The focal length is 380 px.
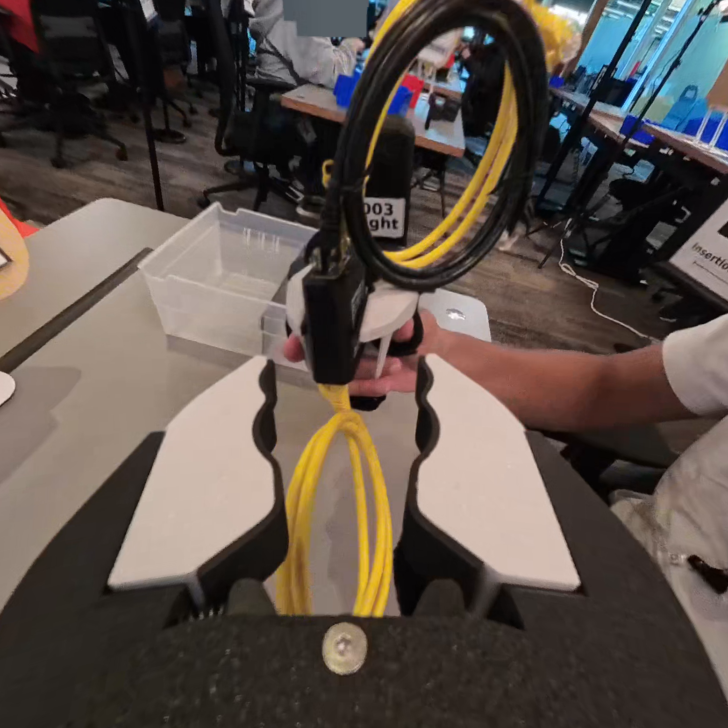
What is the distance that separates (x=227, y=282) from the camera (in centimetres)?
60.8

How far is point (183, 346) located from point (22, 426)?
182mm

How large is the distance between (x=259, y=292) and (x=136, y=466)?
557 mm

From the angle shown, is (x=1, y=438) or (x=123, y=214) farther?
(x=123, y=214)

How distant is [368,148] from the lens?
0.146 metres

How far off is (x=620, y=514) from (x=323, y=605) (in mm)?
387

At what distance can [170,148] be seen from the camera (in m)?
2.798

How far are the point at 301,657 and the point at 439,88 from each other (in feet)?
9.463

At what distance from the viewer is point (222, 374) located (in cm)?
46.2

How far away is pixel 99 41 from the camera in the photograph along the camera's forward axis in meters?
2.218

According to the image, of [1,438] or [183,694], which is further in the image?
[1,438]

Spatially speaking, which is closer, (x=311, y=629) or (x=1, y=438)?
(x=311, y=629)

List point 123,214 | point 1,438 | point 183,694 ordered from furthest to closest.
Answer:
point 123,214 > point 1,438 > point 183,694

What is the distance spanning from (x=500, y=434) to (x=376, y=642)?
57 mm

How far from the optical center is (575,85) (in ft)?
17.165

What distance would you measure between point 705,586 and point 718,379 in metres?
0.194

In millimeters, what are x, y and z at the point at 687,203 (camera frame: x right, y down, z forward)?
(2126, -1043, 2642)

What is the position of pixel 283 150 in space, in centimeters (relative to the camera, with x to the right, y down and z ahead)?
(-42.1, -109.8, 200.9)

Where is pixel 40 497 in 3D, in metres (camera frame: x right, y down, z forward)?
(-0.282, 0.117, 0.311)

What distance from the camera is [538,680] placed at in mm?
44

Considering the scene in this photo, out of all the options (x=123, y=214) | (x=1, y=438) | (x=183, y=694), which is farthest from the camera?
(x=123, y=214)

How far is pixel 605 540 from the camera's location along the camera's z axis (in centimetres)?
6.6

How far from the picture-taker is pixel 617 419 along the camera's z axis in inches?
17.51
